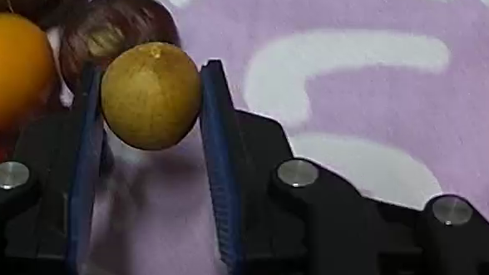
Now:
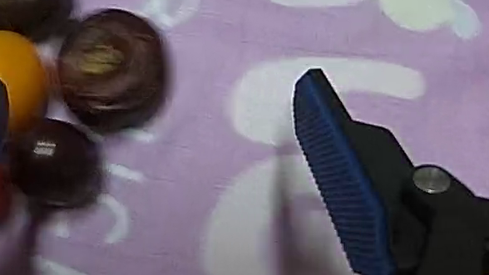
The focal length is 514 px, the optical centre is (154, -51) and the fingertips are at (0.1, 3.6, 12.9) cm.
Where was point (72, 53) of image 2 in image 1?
[76, 35]
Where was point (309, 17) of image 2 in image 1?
out of view
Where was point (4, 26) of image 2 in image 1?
[8, 10]
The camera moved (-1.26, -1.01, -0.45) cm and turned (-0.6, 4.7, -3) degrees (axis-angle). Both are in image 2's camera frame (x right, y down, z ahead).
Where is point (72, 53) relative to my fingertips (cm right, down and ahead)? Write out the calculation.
Same point in image 1: (76, 35)
Lens distortion: small
Corrected for the turn = (76, 35) rotated by (0.6, -4.7, 3) degrees = (28, 25)
Parallax in x = 28 - 72 = -44 px
Pixels from centre = 28 - 154 = -126 px
Depth = (focal length * move right - pixels from centre * move ahead) / parallax = (514 * (-1.26) - (-126) * (-0.45)) / (-44) = (-647.64 - 56.7) / (-44) = -704.34 / (-44) = 16.0 cm
Right of the camera = (x - centre x) * depth / focal length = (72 - 154) * 16.0 / 514 = -2.6 cm
Down from the camera = (y - centre y) * depth / focal length = (53 - (-51)) * 16.0 / 514 = 3.2 cm
From the fingertips = (right, down, depth) - fingertips = (-2.6, 3.2, 16.0) - (0.1, 3.6, 12.9) = (-2.7, -0.4, 3.1) cm
If I closed now, would that point be between the fingertips? no
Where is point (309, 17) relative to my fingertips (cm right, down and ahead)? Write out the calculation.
Same point in image 1: out of view, so can't triangulate
Estimated depth ≈ 18.2 cm
Right of the camera ≈ 5.7 cm
Down from the camera ≈ 2.5 cm
From the fingertips = (right, down, depth) - fingertips = (5.7, 2.5, 18.2) - (0.1, 3.6, 12.9) = (5.6, -1.1, 5.3) cm
If I closed now, would that point be between the fingertips? no
